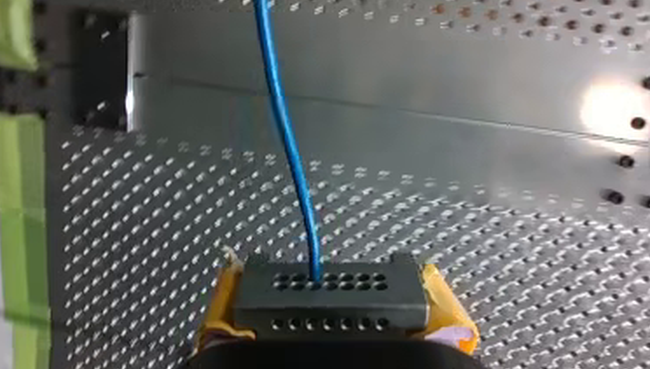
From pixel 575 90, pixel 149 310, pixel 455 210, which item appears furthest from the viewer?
pixel 149 310

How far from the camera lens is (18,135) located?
1.608 ft

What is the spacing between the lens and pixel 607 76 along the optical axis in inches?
16.11

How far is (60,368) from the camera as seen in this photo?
546 mm

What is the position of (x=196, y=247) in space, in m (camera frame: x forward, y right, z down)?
(0.492, -0.121, 0.059)

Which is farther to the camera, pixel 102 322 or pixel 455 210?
pixel 102 322

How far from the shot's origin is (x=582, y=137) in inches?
16.63

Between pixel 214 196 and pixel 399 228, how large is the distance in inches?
6.67

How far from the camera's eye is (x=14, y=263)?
1.718 ft

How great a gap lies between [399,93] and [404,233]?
120 mm

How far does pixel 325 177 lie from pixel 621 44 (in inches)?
9.80

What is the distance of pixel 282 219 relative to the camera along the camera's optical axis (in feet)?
1.55

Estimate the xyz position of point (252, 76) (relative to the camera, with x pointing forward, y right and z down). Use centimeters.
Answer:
(44.7, -6.1, -9.1)

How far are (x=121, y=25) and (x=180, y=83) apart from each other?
0.07m

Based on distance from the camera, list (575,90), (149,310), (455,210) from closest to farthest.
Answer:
(575,90)
(455,210)
(149,310)

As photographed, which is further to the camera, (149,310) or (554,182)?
(149,310)

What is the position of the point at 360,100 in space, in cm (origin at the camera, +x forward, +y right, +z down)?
(44.0, 3.0, -6.9)

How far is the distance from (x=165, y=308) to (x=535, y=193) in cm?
35.8

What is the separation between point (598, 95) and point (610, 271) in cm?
14.9

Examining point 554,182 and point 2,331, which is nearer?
point 554,182

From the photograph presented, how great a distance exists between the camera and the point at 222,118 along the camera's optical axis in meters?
0.46

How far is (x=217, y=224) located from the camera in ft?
1.59

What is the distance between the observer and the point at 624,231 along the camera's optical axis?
0.43m
